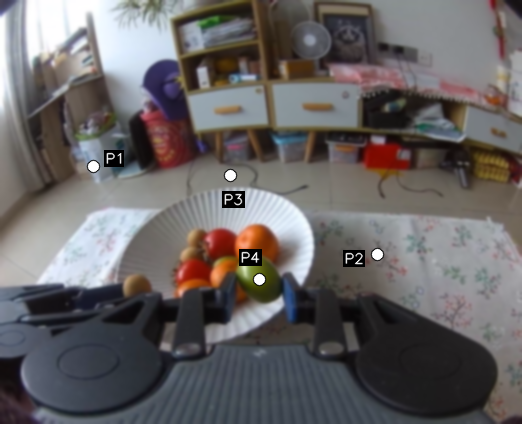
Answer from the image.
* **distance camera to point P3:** 1.11 m
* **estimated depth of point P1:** 1.28 m
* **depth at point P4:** 0.13 m
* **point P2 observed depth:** 0.25 m
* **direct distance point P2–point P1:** 1.63 m
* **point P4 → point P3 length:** 1.02 m
